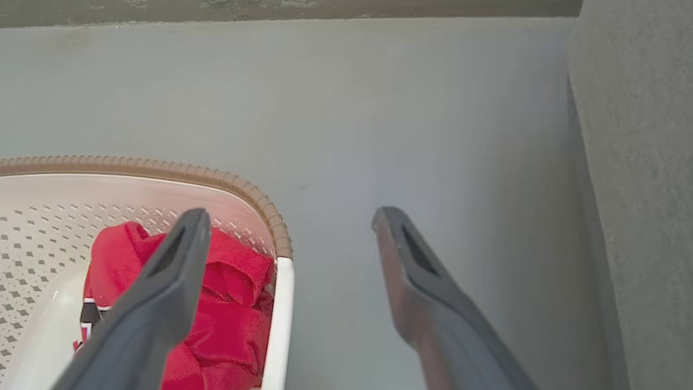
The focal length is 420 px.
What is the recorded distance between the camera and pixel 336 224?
38.6 cm

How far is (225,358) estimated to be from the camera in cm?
26.4

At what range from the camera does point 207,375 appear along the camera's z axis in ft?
0.846

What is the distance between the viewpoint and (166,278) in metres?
0.082

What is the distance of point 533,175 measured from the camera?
40.0 centimetres

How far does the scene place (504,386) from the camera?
0.222ft

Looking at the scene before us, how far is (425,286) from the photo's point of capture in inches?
3.38

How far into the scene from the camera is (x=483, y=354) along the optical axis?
73 mm

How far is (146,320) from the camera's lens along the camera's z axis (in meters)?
0.073
